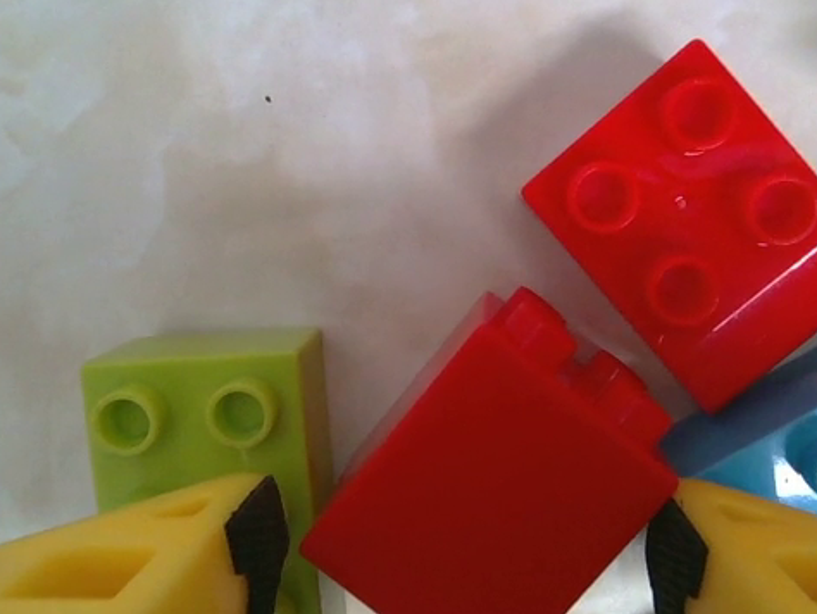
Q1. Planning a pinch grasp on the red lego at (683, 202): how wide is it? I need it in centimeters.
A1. roughly 3.0 centimeters

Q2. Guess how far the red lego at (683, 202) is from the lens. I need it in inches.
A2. roughly 3.5 inches

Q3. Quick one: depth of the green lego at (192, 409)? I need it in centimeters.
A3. roughly 9.6 centimeters

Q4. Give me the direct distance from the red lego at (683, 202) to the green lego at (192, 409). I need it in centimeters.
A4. roughly 7.4 centimeters

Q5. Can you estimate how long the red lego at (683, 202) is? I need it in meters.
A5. roughly 0.043 meters

